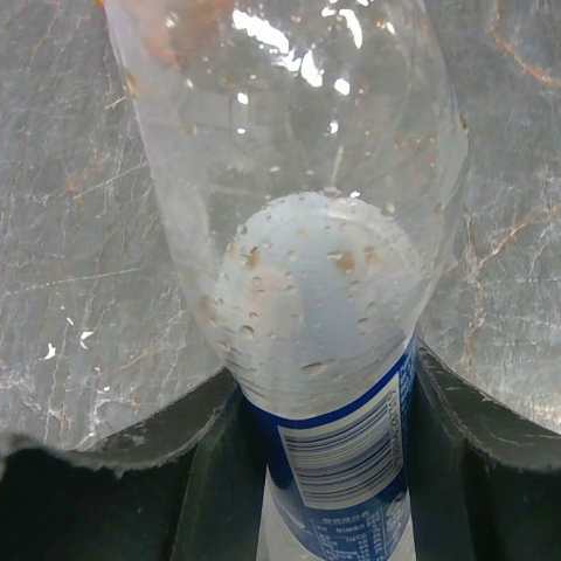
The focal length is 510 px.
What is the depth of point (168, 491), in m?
0.05
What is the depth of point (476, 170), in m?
0.33
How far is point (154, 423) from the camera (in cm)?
8.4
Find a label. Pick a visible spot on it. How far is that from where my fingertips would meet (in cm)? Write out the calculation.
Where the fingertips would meet: pixel (337, 345), depth ≈ 14.9 cm
Label: pixel (334, 450), depth ≈ 9.5 cm
Forward = object depth - fingertip depth = 9.5 - 14.9 = -5.4 cm
Right of the fingertips ≈ 0.0 cm
Down from the fingertips ≈ 1.3 cm
Total distance = √(forward² + right² + down²) = √((-5.4)² + 0.0² + 1.3²) = 5.6 cm
